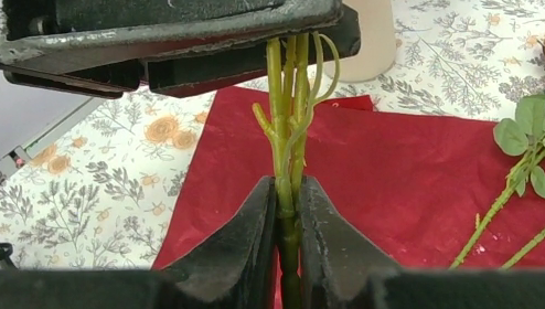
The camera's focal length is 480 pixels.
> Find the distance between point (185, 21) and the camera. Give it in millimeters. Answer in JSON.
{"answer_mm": 117}
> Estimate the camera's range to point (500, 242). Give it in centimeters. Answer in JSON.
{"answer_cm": 42.7}
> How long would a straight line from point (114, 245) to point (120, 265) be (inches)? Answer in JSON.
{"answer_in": 1.1}
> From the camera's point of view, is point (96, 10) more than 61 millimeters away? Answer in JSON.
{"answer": true}
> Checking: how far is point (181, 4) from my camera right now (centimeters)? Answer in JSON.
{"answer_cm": 11.7}
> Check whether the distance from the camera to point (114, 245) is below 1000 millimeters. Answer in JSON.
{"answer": true}
